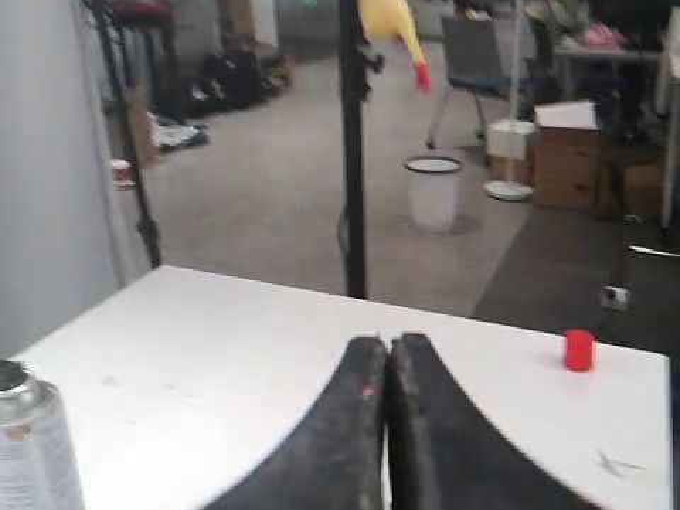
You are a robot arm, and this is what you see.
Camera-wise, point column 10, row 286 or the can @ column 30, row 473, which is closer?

The can @ column 30, row 473.

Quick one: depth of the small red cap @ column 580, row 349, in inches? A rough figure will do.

Roughly 30 inches.

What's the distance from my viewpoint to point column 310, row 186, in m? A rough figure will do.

Roughly 3.70 metres.

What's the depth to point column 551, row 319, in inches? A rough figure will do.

Roughly 94 inches.

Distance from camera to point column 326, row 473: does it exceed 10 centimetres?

No.

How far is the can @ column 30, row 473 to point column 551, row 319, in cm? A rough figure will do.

Roughly 210 centimetres.

